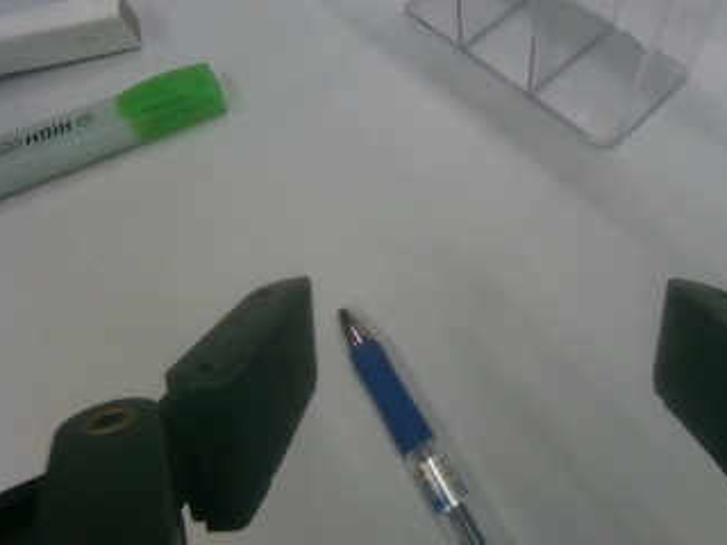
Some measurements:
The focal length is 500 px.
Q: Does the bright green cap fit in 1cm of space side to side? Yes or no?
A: No.
